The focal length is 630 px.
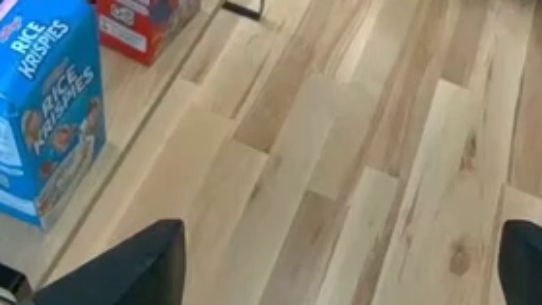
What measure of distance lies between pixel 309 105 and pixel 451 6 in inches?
9.70

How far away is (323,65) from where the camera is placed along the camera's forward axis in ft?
2.18

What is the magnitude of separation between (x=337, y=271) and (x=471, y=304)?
12.1 centimetres

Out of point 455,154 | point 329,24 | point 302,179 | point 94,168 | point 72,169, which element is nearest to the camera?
point 72,169

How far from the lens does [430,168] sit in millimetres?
616

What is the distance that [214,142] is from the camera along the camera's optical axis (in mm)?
595

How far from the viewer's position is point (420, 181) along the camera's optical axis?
60.6 centimetres

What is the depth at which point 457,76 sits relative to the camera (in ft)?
2.25

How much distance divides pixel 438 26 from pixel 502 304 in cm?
33.1

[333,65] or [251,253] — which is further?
[333,65]

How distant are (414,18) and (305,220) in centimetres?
30.2

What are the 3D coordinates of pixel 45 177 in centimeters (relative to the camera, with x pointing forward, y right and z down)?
(33.5, -11.8, 1.3)

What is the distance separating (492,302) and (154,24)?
0.37 metres

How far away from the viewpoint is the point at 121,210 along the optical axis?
54.5cm

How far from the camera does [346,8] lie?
716 mm

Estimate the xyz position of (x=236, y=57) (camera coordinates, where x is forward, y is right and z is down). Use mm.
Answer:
(654, -35, -99)

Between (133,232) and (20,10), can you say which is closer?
(20,10)

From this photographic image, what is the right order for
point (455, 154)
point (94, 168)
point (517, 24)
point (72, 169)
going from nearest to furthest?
point (72, 169)
point (94, 168)
point (455, 154)
point (517, 24)

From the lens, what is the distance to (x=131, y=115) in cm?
42.2

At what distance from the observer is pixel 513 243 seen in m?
0.10

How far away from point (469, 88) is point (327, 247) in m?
0.26

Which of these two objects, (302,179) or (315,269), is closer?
(315,269)

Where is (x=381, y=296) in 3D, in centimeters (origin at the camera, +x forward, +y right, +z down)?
(53.7, 9.5, 12.3)
